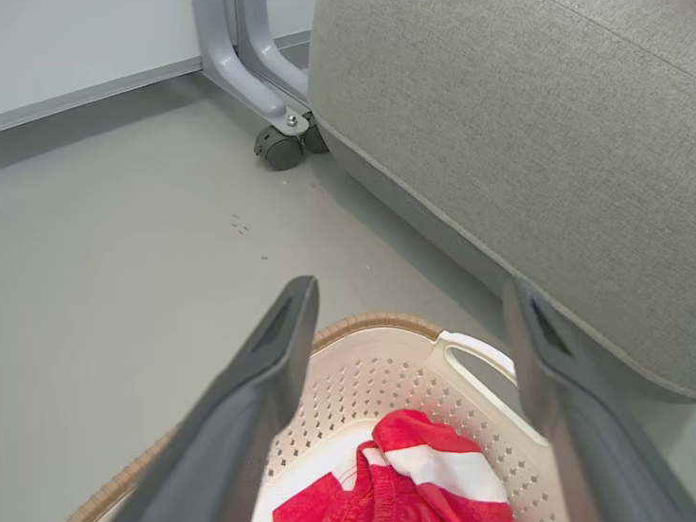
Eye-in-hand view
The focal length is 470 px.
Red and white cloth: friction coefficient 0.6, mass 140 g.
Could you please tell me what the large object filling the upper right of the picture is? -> A grey upholstered sofa or seat
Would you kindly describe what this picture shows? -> A gripper is held over a perforated basket containing a red and white cloth, on a grey floor beside grey upholstered furniture and a metal stand on casters.
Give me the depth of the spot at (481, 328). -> 529 mm
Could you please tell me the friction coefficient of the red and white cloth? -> The friction coefficient of the red and white cloth is 0.6.
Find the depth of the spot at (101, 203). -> 597 mm
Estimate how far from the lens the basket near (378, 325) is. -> 344 mm
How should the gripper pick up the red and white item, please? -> Pinch a fabric fold and lift gently
